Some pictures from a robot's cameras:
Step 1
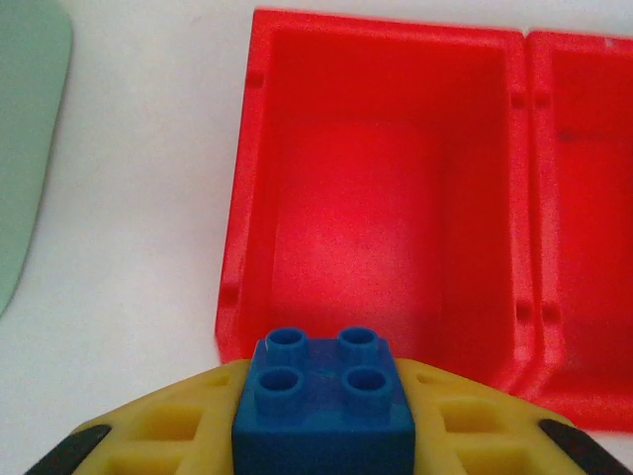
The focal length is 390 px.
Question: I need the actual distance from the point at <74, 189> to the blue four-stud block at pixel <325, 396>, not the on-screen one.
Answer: Roughly 22.2 cm

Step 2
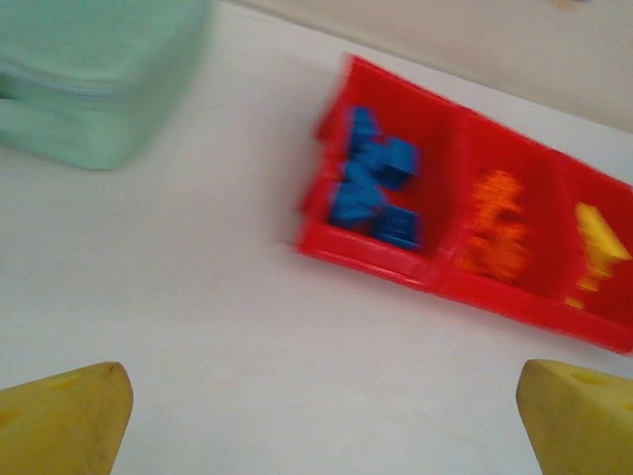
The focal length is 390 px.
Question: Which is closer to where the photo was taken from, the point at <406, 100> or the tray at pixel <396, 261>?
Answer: The tray at pixel <396, 261>

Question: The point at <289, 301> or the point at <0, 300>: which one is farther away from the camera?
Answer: The point at <289, 301>

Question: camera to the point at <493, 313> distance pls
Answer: Roughly 37.7 cm

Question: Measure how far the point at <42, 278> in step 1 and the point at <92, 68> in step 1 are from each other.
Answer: Roughly 13.4 cm

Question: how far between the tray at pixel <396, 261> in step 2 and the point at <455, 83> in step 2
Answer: Roughly 34.1 cm

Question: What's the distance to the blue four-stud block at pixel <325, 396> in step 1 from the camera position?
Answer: Roughly 7.5 cm

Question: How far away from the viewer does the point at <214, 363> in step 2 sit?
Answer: Roughly 26.6 cm

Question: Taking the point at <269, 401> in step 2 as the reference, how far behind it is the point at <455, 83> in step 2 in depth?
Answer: Roughly 26.2 cm

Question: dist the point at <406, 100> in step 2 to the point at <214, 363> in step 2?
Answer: Roughly 28.0 cm

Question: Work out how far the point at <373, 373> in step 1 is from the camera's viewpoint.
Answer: Roughly 7.6 cm

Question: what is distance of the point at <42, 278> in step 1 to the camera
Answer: Roughly 22.1 cm

